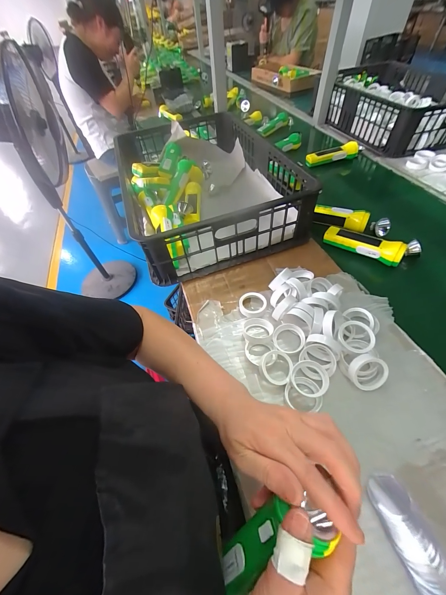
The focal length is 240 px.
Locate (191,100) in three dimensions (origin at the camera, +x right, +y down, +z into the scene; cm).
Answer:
(-16.8, -104.1, 124.1)

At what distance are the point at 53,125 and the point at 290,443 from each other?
1.322 metres

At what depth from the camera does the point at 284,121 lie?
1010 millimetres

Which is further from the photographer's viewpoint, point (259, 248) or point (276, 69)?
point (276, 69)

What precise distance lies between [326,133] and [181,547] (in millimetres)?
1314

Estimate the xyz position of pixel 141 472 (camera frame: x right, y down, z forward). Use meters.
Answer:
(-0.063, 0.136, 0.182)

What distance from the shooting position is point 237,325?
44.1 centimetres

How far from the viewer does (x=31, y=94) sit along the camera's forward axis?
0.885 meters

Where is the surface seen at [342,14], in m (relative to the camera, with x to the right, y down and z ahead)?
(0.412, -0.975, 0.811)

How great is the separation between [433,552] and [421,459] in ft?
0.286

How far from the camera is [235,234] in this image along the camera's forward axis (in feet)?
1.571

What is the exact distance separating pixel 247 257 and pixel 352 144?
0.618m

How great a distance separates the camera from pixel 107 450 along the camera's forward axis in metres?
0.175

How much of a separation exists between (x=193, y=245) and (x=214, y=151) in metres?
0.524

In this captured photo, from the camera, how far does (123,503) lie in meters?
0.160

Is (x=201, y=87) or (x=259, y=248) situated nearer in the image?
(x=259, y=248)

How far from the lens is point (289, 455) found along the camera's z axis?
0.650 ft

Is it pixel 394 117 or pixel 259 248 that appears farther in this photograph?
pixel 394 117

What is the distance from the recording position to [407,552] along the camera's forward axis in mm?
251

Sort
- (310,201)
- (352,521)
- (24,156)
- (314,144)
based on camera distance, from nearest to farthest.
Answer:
(352,521) → (310,201) → (24,156) → (314,144)

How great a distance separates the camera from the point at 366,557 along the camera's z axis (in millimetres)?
256

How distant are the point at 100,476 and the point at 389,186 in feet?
3.684

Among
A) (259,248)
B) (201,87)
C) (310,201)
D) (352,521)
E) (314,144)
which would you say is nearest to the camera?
(352,521)
